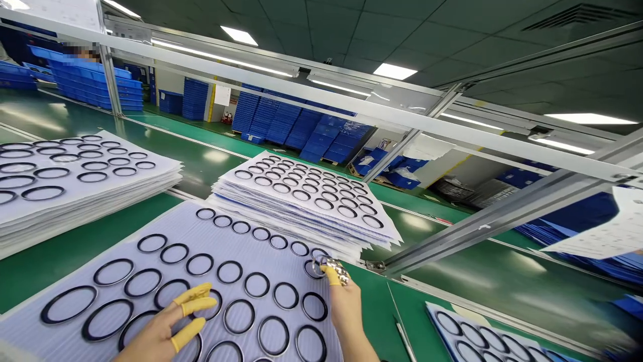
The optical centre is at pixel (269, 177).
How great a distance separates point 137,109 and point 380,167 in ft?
7.555

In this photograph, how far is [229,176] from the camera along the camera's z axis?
0.461 metres

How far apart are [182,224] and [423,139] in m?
1.165

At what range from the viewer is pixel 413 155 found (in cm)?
87.4

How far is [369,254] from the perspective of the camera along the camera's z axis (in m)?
1.124

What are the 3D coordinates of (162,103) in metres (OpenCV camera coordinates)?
(-3.303, -3.036, 4.927)

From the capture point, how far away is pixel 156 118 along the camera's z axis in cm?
182.9

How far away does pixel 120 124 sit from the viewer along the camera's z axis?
1389mm

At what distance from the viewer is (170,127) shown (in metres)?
1.715

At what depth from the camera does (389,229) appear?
41.7 cm

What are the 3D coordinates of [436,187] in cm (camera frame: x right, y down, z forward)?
(598.8, 48.8, 564.7)

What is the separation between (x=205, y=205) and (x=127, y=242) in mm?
207

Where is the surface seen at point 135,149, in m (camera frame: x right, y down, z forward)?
(-0.516, -0.146, 0.616)

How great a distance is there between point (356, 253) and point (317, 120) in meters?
3.993

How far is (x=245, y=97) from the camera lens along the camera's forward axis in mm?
3727

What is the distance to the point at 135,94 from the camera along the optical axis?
5.061 ft
